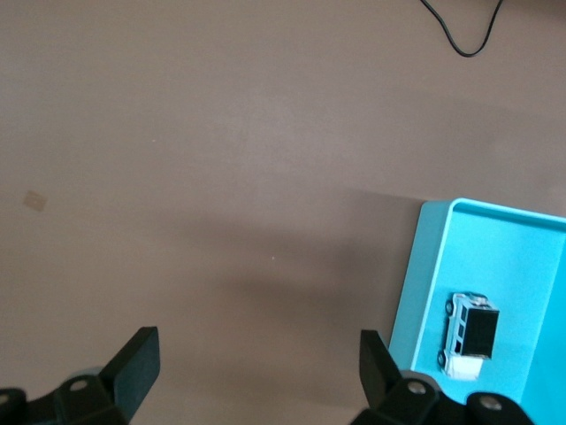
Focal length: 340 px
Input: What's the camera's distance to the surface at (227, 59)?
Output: ~47.1 cm
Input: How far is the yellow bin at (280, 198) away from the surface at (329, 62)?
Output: I can't spot any yellow bin.
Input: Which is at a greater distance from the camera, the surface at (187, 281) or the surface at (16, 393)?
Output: the surface at (187, 281)
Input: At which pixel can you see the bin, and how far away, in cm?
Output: (424, 292), 42.6 cm
